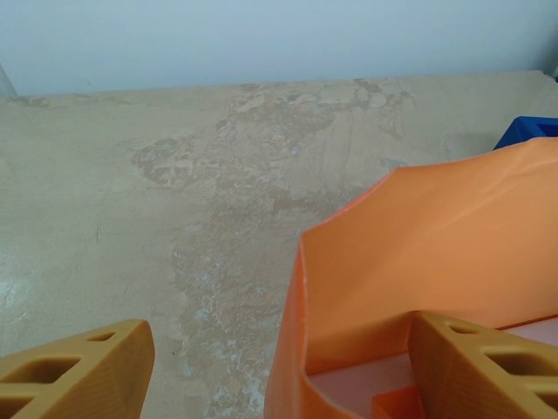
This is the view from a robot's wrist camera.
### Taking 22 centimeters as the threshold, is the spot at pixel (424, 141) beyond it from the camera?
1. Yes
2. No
1

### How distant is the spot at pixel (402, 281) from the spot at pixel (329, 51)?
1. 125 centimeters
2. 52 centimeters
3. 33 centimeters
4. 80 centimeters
2

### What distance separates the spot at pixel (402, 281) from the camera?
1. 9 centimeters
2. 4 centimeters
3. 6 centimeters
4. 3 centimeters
1

